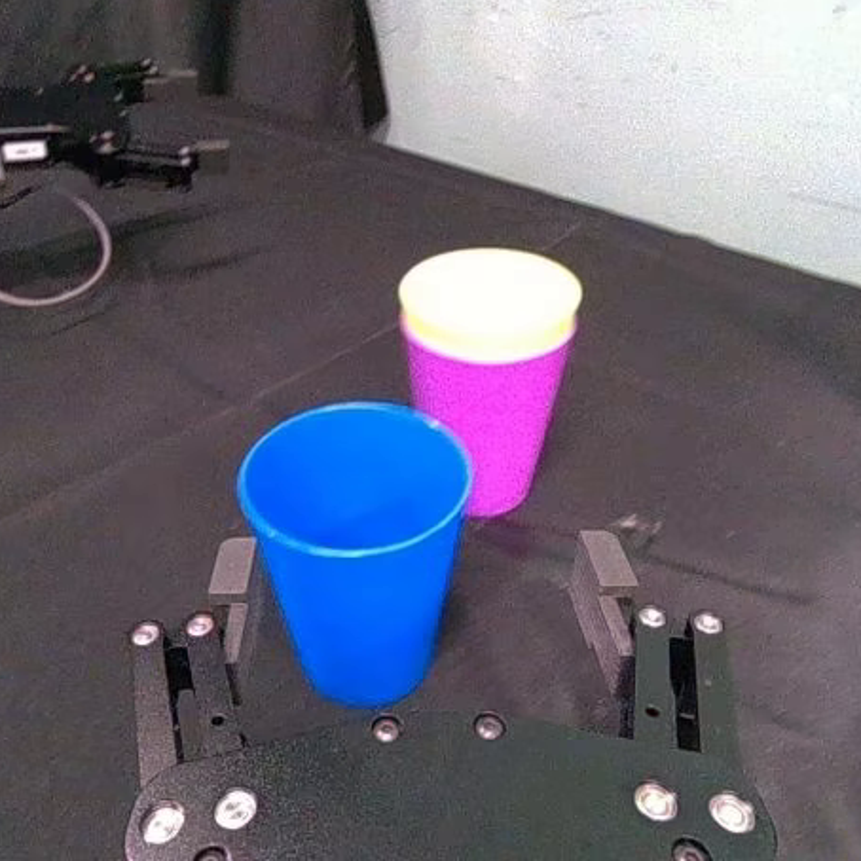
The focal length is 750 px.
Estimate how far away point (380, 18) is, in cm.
102.1
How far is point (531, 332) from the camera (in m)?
0.246
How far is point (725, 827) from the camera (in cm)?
10.8
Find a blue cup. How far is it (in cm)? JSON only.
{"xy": [351, 492], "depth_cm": 24.7}
